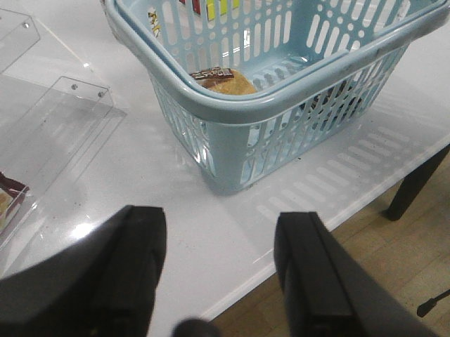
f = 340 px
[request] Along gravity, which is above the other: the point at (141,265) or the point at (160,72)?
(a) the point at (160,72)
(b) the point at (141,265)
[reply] (b) the point at (141,265)
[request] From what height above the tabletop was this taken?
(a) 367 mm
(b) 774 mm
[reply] (a) 367 mm
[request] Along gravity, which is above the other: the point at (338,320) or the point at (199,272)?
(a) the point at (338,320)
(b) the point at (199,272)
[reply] (a) the point at (338,320)
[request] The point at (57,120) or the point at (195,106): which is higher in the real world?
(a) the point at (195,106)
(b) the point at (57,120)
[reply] (a) the point at (195,106)
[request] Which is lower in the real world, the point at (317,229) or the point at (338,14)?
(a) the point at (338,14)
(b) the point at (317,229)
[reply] (a) the point at (338,14)
